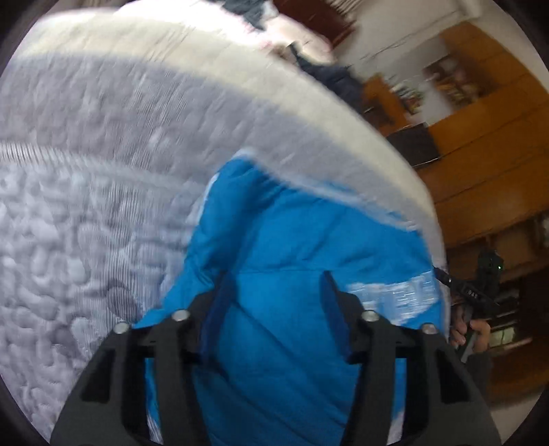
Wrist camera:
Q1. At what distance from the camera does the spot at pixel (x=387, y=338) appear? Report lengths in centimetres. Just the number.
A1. 6.0

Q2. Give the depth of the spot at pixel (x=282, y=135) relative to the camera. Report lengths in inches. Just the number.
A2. 8.5

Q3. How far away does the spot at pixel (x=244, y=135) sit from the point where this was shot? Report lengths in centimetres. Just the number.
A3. 18.4

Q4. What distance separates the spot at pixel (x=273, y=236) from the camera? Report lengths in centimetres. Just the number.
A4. 15.2

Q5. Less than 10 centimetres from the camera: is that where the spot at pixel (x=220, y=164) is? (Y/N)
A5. N

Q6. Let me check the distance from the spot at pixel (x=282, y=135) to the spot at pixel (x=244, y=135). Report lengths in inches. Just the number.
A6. 2.0

